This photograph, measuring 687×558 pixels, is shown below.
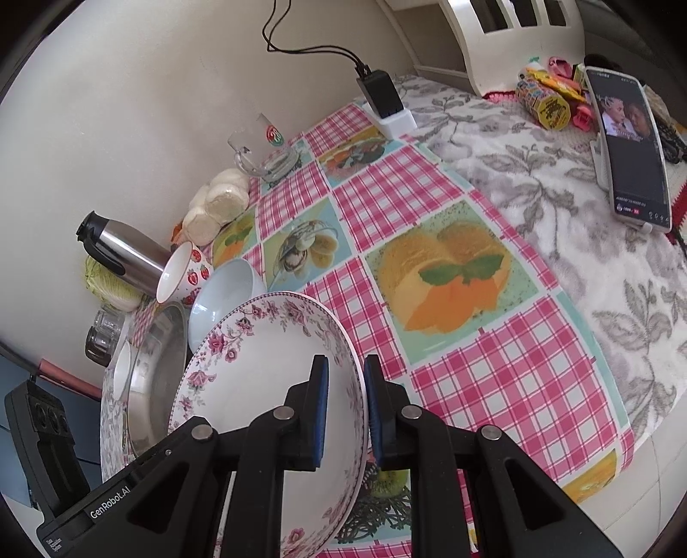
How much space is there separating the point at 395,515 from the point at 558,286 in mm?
203

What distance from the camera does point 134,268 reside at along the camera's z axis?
46.8 centimetres

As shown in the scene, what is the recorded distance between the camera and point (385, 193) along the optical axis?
277 millimetres

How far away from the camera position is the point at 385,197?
0.275 meters

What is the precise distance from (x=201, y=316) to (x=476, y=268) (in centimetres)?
29.3

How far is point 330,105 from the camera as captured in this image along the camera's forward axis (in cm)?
50.1

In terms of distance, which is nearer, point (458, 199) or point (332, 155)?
point (458, 199)

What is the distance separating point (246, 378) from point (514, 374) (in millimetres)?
195

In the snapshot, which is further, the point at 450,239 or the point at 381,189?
the point at 381,189

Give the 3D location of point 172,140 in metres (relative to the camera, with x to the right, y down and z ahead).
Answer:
(-0.404, -0.368, 0.448)

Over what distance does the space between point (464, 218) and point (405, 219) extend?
0.060m

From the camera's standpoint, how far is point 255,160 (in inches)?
15.14

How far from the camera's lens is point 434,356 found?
0.180m

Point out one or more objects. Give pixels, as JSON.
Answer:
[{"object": "phone", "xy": [631, 150]}]

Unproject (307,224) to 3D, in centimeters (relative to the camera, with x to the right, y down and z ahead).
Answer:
(-4.5, -9.0, 32.4)

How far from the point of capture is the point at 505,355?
151mm

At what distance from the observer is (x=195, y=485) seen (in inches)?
1.78

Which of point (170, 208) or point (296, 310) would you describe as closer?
point (296, 310)
